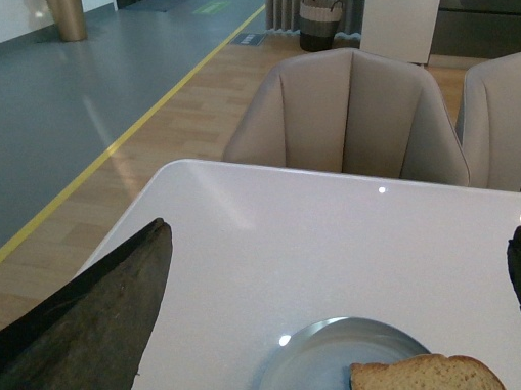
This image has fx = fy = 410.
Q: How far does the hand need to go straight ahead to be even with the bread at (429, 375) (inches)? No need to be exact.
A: Around 6 inches
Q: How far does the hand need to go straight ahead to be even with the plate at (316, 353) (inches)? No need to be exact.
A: Around 7 inches
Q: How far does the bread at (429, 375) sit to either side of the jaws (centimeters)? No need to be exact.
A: 11 centimeters right
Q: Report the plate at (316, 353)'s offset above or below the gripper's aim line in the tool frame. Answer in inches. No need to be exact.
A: 13 inches down
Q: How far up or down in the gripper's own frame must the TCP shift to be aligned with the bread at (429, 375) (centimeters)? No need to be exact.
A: 31 centimeters down
